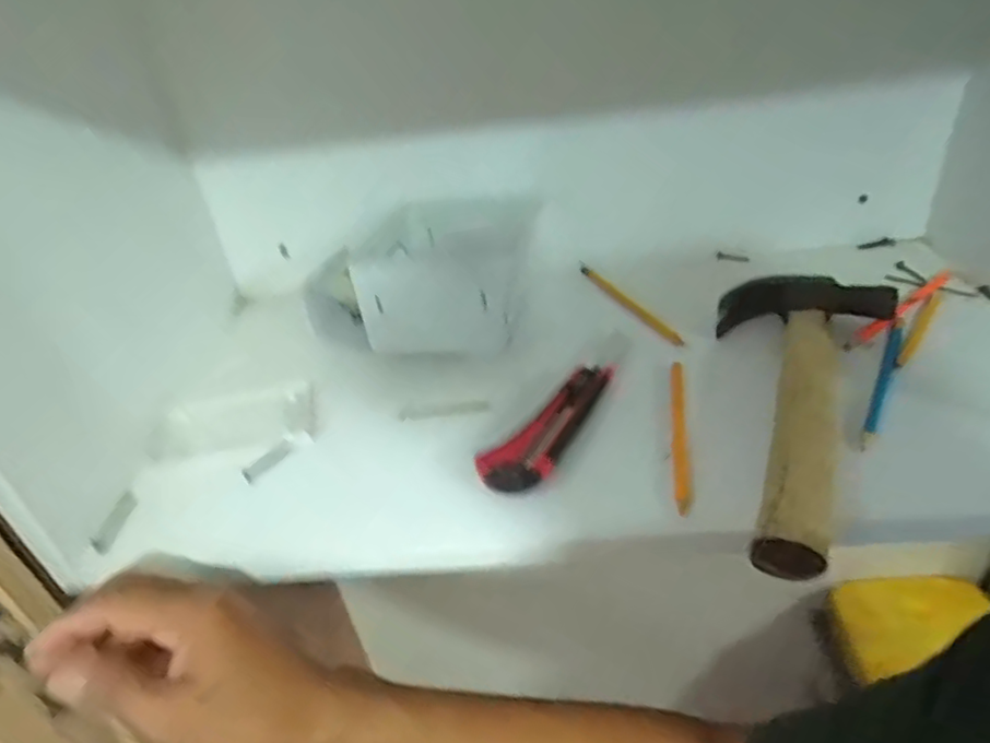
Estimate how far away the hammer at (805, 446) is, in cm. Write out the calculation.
Opposite edges: (830, 277), (753, 567)
Real size across the line of sight: about 19.8 cm
Apparent size = sqrt((830 - 753)^2 + (567 - 277)^2) = 300 px
Focal length: about 680 px
Distance = focal length * real size / apparent size = 680 * 19.8 / 300 = 44.9 cm
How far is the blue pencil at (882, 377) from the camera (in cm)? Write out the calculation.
Opposite edges: (900, 319), (864, 450)
Real size across the line of sight: about 9.2 cm
Apparent size = sqrt((900 - 864)^2 + (450 - 319)^2) = 136 px
Distance = focal length * real size / apparent size = 680 * 9.2 / 136 = 46.0 cm
